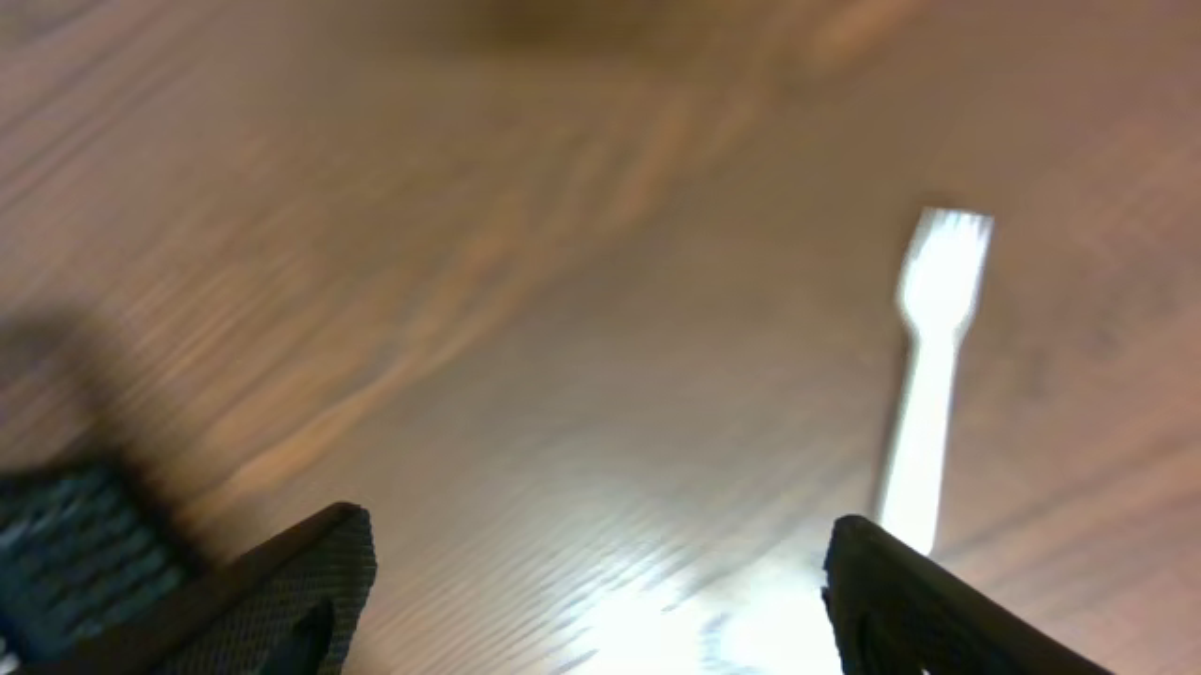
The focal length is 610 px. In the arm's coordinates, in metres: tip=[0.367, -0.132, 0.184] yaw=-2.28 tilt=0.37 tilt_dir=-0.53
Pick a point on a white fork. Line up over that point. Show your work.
White fork: at (944, 259)
Spot straight below the gripper: (625, 383)
Gap right in the image ≈ 0.143 m
Gap up in the image ≈ 0.058 m
Image right, in the arm's axes = (cos(yaw), sin(yaw)) = (cos(-2.28), sin(-2.28)) = (-0.651, -0.759)
Image up, in the arm's axes = (-sin(yaw), cos(yaw)) = (0.759, -0.651)
Move = gap right × image right + gap up × image up = 0.143 × (-0.651, -0.759) + 0.058 × (0.759, -0.651) = (-0.049, -0.146) m
Target = tip + move = (0.367, -0.132) + (-0.049, -0.146) = (0.318, -0.278) m
Length of the move = √((-0.049)² + (-0.146)²) = 0.154 m
Lined up before moving (within 0.02 m)? 0.154 ≥ 0.02, so no
